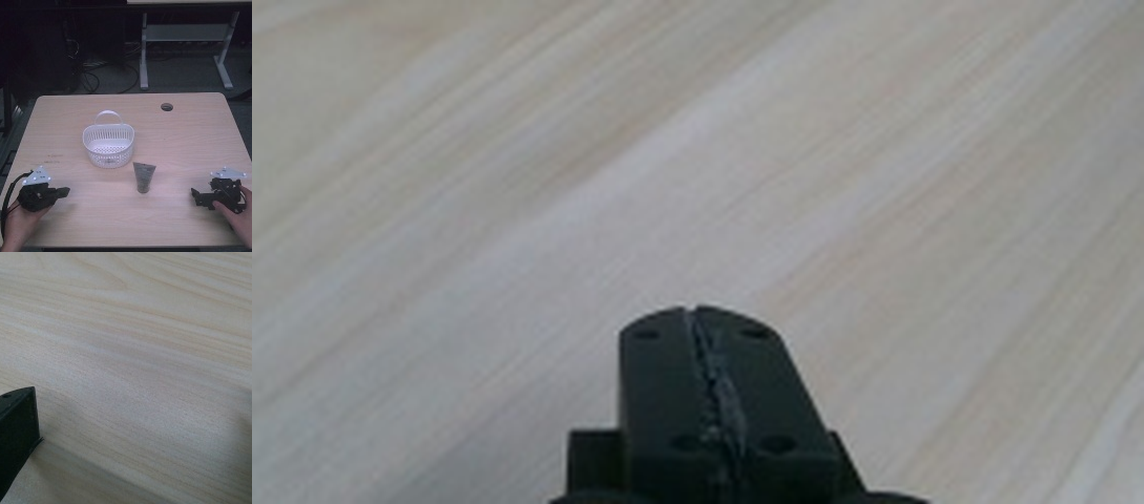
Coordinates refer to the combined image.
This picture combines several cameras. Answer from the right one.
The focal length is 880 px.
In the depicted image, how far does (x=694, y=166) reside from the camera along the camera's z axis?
0.609ft

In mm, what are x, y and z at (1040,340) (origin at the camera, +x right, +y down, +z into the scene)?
(68, 18, 181)

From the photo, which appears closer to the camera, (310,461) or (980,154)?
(310,461)

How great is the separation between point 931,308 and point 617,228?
6.5cm

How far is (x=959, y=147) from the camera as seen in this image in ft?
0.67

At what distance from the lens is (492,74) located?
18.8 centimetres

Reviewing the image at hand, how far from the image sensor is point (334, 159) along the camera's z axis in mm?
168

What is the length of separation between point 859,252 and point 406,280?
90 millimetres

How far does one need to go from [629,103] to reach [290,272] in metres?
0.08

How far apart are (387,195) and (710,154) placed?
67 millimetres

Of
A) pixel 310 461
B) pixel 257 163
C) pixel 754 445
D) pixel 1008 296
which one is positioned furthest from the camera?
pixel 1008 296

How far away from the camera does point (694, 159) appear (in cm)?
18.7

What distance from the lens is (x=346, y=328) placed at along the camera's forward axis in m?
0.15

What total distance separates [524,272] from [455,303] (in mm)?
14

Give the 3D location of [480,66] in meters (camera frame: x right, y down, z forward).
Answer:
(-0.047, -0.040, 0.188)

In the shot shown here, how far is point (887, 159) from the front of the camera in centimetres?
19.8

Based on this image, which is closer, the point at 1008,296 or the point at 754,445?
the point at 754,445

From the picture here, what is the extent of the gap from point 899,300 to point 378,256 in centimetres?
10.2

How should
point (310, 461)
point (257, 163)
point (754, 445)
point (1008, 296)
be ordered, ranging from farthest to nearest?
point (1008, 296) > point (257, 163) > point (310, 461) > point (754, 445)

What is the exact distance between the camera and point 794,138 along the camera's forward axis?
0.20m

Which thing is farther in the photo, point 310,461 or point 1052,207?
point 1052,207

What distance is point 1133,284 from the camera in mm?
194

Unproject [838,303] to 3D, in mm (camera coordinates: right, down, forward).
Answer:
(27, 11, 175)
